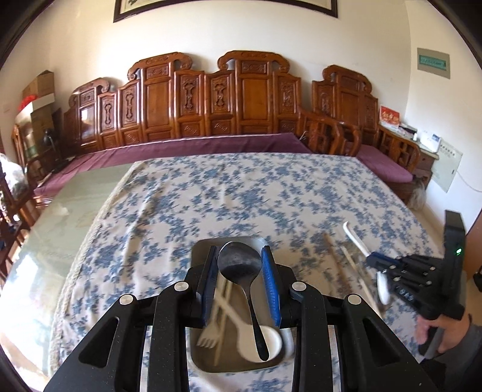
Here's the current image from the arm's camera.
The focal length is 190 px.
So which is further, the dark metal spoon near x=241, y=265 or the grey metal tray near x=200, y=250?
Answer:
the grey metal tray
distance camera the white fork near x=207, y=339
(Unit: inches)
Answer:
8.1in
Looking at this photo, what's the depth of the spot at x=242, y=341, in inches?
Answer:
8.2in
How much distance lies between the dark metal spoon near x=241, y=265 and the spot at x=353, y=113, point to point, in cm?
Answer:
167.0cm
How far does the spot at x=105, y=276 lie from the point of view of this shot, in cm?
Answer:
27.7cm
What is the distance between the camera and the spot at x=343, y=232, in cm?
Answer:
38.5cm
